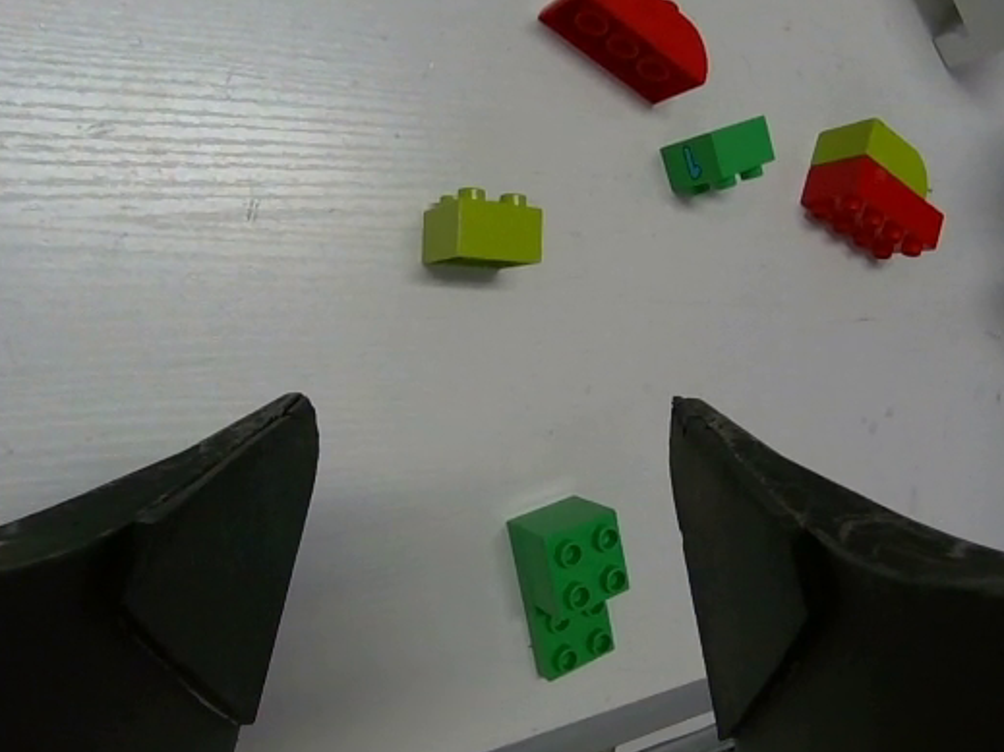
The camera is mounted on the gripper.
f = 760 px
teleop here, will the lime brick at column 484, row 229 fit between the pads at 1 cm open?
No.
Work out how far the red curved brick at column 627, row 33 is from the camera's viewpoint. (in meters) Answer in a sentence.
Relative to the camera, the red curved brick at column 627, row 33 sits at a depth of 0.286 m.
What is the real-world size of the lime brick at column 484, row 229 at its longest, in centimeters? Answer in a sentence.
Measured along its longest side, the lime brick at column 484, row 229 is about 4.3 cm.
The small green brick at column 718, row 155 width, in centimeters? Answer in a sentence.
The small green brick at column 718, row 155 is approximately 2.2 cm in width.
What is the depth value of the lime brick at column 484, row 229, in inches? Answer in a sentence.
Seen from the camera, the lime brick at column 484, row 229 lies at a depth of 9.9 in.
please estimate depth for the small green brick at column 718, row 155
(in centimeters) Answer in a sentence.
The z-distance from the camera to the small green brick at column 718, row 155 is 30.1 cm.
